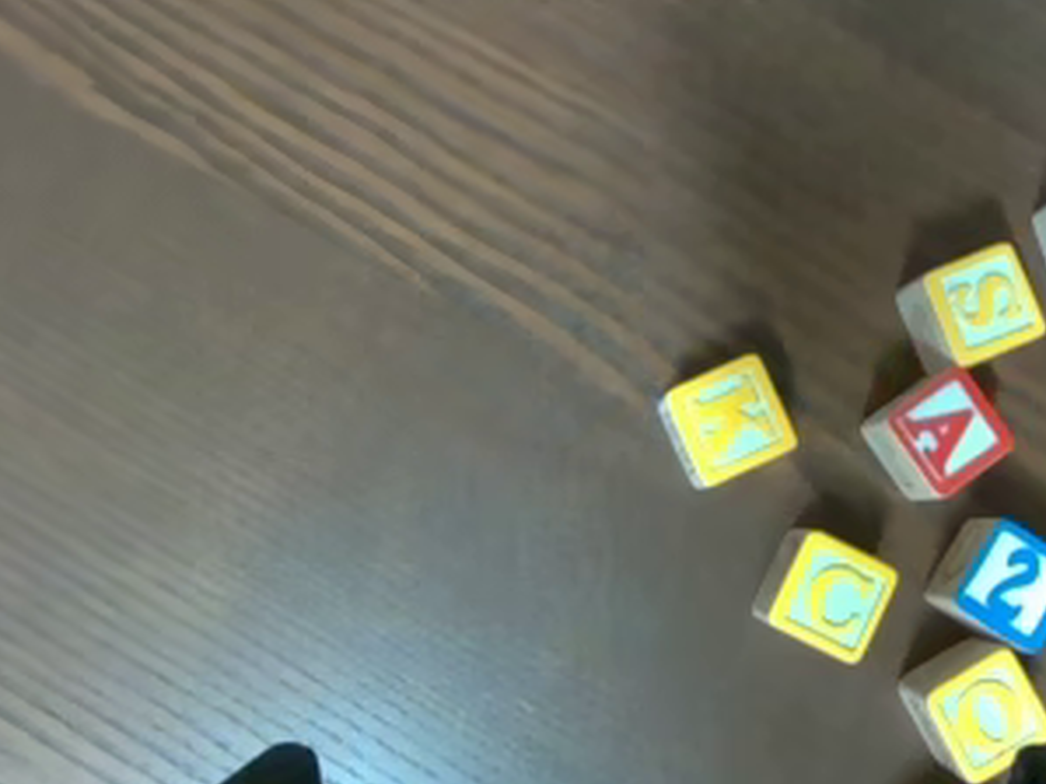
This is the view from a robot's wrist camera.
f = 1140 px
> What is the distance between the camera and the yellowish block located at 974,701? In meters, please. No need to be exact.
0.33 m
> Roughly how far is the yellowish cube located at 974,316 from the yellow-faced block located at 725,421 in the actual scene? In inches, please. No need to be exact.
3 in
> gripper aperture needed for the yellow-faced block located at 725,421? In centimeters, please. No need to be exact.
3 cm
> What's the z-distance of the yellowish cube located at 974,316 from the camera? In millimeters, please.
337 mm
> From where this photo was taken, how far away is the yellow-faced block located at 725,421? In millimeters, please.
329 mm
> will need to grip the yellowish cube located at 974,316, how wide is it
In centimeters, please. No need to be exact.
4 cm
